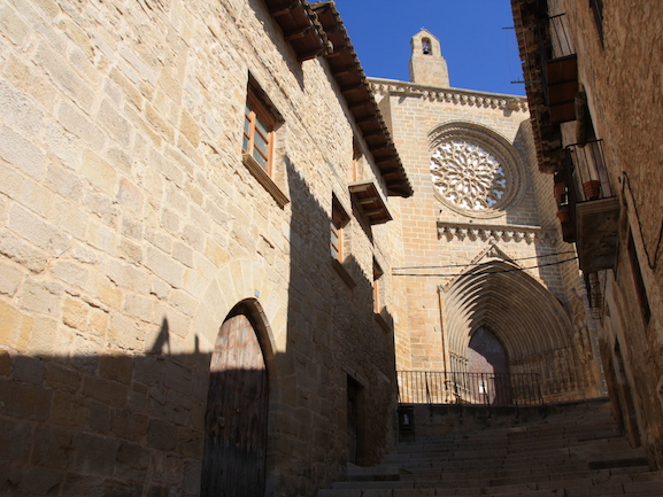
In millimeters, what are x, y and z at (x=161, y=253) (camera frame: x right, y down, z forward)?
(-1404, 38, 5125)

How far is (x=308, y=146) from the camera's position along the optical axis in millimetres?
9112

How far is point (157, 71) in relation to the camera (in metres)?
5.56

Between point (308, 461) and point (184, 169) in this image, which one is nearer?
point (184, 169)

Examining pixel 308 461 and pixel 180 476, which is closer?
pixel 180 476

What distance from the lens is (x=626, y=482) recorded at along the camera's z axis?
22.8 feet

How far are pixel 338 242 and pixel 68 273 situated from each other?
6.74m

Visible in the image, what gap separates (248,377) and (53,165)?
3.23 m

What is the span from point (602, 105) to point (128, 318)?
5.09 m

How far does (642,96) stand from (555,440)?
7.32 m

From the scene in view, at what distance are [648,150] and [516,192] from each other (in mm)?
19261

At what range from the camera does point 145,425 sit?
4.60 meters

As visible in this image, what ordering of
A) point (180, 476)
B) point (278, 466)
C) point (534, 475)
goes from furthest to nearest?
point (534, 475)
point (278, 466)
point (180, 476)

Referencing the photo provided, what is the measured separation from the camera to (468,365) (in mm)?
20198

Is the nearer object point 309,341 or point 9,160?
point 9,160

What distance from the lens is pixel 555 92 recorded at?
8.34 meters

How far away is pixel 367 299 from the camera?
11073 millimetres

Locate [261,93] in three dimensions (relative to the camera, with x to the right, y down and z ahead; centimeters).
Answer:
(-89, -196, 785)

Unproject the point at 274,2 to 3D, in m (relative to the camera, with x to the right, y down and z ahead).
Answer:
(-0.79, -3.37, 8.50)

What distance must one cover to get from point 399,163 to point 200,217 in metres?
8.97

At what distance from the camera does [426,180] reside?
2111 centimetres

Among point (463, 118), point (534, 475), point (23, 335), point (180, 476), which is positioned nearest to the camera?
point (23, 335)

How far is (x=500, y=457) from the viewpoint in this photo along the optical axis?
967 centimetres
